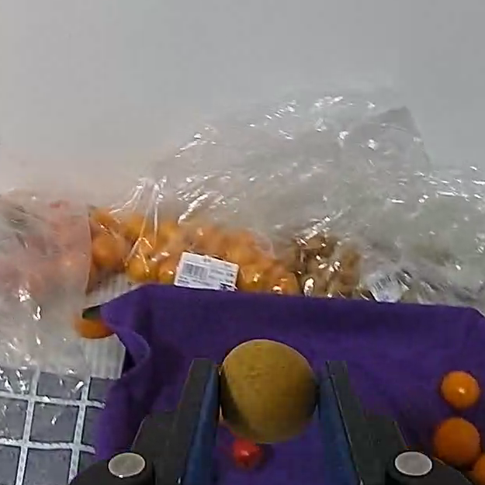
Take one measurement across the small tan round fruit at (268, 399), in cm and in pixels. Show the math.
Physical span ≈ 2.7 cm
Edge pixels: (268, 340), (268, 443)
Span in the image = 443 - 340 = 103 px
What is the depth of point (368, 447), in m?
0.084
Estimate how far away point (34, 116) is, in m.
0.444
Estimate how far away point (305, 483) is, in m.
0.318
